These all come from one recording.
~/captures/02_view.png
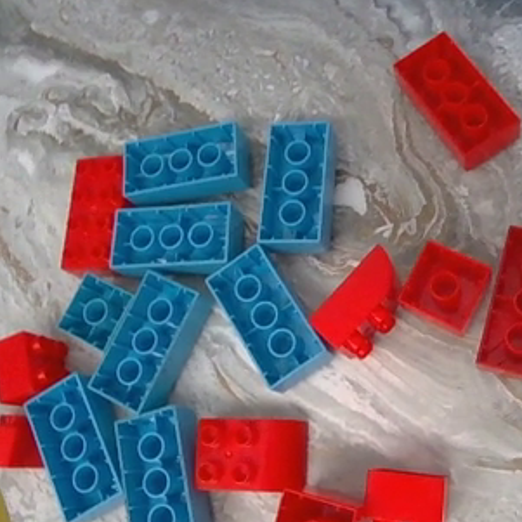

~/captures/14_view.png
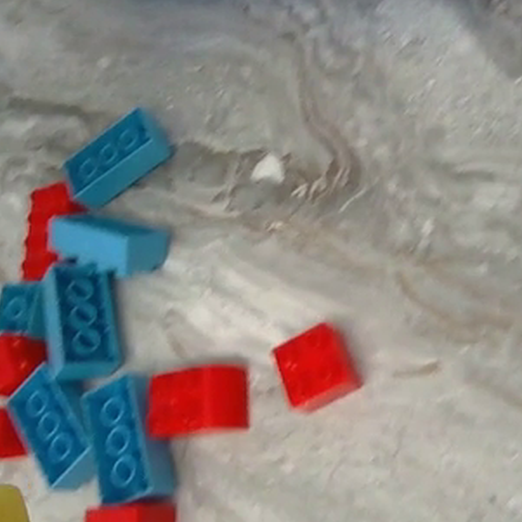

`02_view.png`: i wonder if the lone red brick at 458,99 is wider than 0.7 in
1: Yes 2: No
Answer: 1
